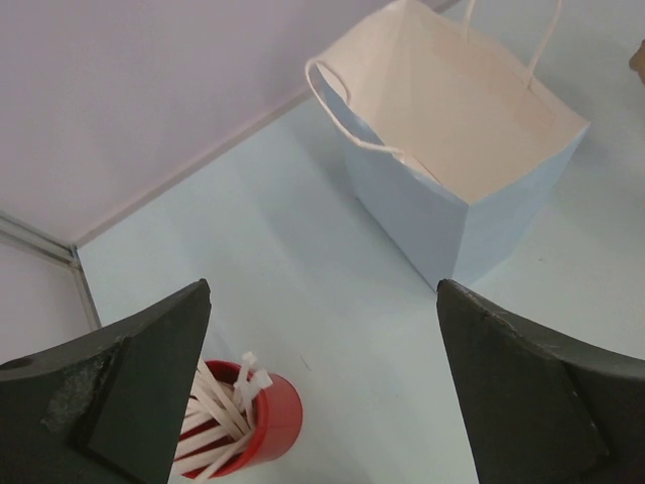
How long is a straight line from the fingertips to the bag at (458, 141), in mm?
=> 371
